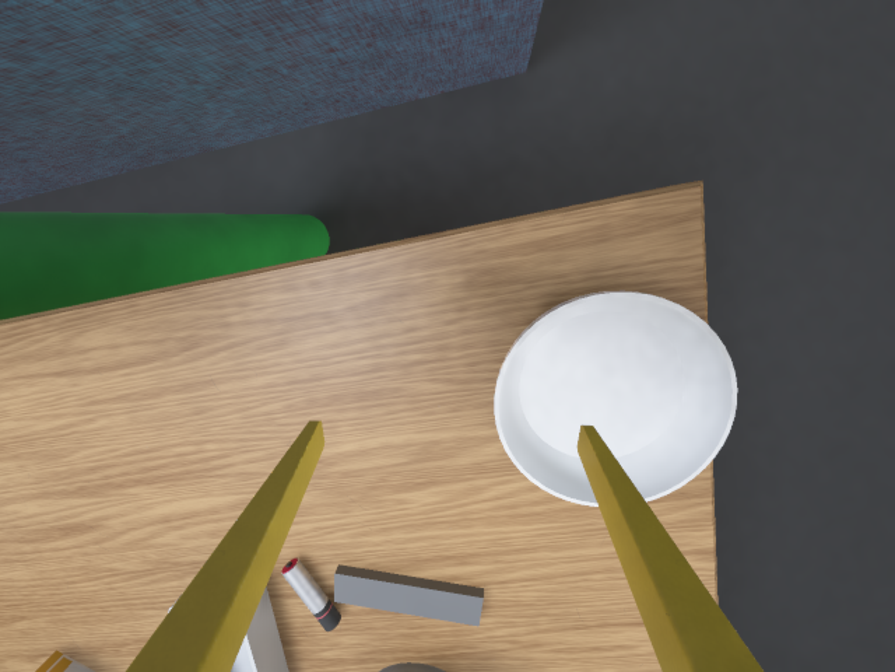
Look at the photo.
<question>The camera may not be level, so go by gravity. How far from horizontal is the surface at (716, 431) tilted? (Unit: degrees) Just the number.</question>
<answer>81</answer>
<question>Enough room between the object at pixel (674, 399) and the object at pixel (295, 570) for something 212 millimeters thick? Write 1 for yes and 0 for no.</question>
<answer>0</answer>
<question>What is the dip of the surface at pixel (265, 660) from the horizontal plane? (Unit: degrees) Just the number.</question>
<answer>90</answer>
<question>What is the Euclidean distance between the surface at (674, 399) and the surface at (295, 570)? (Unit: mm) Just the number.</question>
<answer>210</answer>
